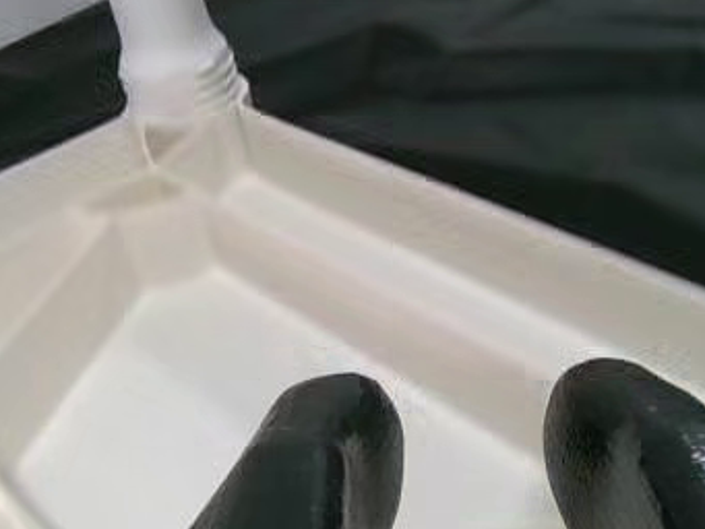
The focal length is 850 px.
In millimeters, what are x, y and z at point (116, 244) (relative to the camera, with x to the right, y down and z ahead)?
(-92, -7, 339)

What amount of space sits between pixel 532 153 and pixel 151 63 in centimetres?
16.9

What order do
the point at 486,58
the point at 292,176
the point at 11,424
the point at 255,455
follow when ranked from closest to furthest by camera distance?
the point at 255,455, the point at 11,424, the point at 292,176, the point at 486,58

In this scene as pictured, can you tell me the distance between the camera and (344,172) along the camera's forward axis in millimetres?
324

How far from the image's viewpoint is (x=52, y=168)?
359 mm

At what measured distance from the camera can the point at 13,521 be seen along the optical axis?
0.783ft

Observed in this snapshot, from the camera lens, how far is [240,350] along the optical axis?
0.942 ft

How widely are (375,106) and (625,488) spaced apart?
0.389 metres

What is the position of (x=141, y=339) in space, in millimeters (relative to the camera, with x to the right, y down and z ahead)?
(-75, 27, 303)

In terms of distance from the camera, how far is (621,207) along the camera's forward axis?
0.329 m

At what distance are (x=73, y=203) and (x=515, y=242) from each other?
0.194m

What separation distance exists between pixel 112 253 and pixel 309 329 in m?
0.097

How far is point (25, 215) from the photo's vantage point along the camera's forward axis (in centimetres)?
35.4

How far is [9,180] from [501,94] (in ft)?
0.776

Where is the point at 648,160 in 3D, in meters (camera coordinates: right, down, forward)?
(0.126, -0.044, 0.357)

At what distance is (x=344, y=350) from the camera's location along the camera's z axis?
272mm

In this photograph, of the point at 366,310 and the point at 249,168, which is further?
the point at 249,168

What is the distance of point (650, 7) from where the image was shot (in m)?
0.498

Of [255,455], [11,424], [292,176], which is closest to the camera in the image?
[255,455]

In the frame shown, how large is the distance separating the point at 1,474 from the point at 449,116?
0.268 m

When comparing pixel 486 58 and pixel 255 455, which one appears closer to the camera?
pixel 255 455

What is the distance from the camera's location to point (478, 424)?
22.7 cm

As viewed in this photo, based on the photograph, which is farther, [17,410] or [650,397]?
[17,410]
